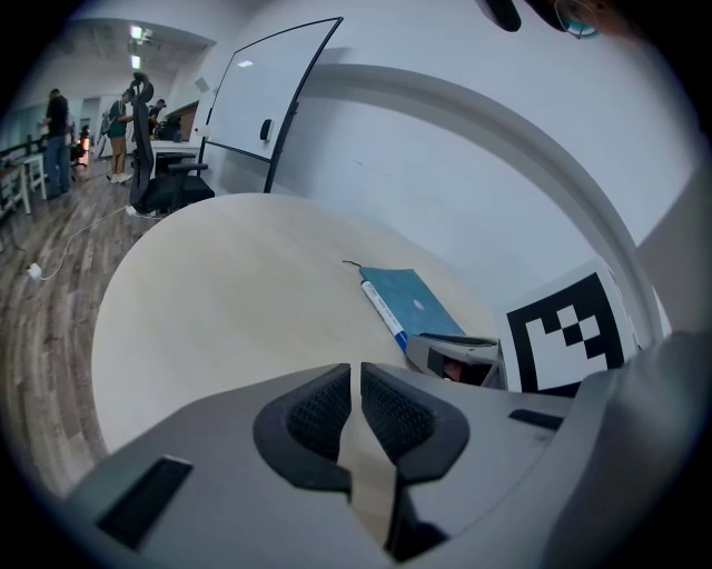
**Question:** Pixel (455, 150) and pixel (277, 175): how much farther off is the second one?
A. 47.6 centimeters B. 27.3 centimeters
**Answer:** A

**Question:** What is the distance between the camera and pixel (502, 295)?
A. 147.2 centimeters B. 18.9 centimeters C. 74.3 centimeters D. 37.5 centimeters
**Answer:** C

**Question:** What's the camera's distance to pixel (245, 143)?
A. 50.6 centimeters B. 34.8 centimeters C. 73.7 centimeters
**Answer:** C

